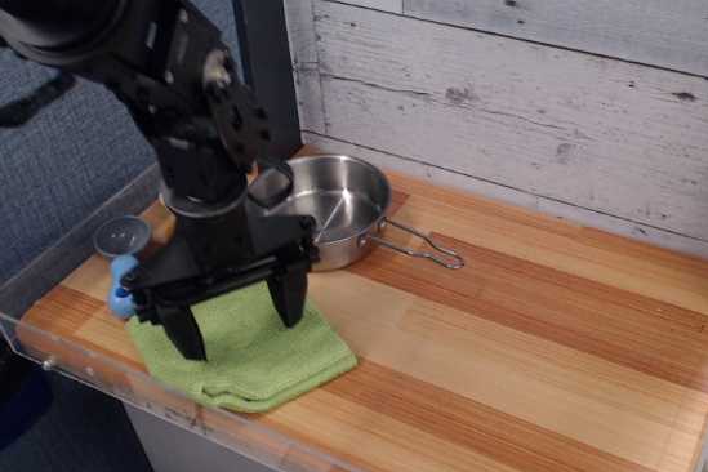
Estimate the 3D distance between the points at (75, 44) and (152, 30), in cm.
4.9
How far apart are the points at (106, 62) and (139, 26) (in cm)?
1.8
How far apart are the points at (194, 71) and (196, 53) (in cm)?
0.7
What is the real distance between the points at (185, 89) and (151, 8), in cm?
3.2
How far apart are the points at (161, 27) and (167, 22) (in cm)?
0.3
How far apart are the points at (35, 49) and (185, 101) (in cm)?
6.6
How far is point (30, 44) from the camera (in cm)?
23.9
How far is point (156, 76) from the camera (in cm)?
27.6
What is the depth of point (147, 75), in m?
0.274
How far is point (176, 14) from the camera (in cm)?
28.0
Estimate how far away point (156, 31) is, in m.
0.281
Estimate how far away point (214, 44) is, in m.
0.307
